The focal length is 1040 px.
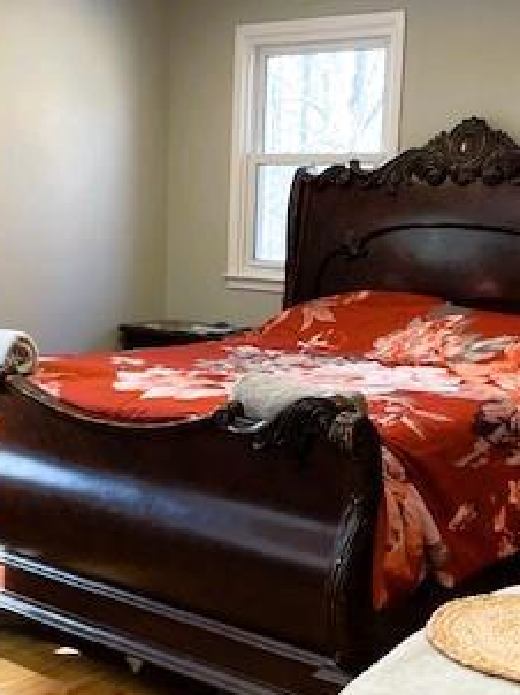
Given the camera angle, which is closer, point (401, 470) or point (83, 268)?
point (401, 470)

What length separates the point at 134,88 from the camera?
5297 millimetres

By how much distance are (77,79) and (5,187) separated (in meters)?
0.70

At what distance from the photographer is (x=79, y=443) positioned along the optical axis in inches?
113

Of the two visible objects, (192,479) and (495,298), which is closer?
(192,479)

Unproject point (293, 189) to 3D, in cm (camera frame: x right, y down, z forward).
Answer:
(15, -73, 489)

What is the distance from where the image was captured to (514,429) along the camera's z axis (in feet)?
9.70

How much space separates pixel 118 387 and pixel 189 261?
2.52 meters

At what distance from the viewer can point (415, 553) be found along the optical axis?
97.1 inches

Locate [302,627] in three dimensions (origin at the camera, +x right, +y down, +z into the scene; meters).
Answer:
(0.10, 0.66, 2.43)

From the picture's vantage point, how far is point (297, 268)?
4.87 metres

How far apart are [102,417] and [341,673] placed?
95cm

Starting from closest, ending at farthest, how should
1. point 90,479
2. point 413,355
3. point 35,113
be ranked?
point 90,479 → point 413,355 → point 35,113

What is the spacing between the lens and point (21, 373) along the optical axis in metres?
3.05

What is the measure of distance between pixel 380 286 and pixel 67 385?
1.94 meters

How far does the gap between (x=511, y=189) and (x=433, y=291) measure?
0.52m

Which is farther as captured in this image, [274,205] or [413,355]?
[274,205]

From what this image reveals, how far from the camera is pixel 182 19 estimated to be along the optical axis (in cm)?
544

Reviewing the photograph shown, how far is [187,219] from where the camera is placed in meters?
5.52

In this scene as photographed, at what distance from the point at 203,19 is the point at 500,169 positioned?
1876 millimetres

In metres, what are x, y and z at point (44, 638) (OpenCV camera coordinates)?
(-0.68, 0.92, 3.21)

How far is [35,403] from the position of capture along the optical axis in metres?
2.96

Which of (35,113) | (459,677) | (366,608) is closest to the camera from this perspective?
(459,677)
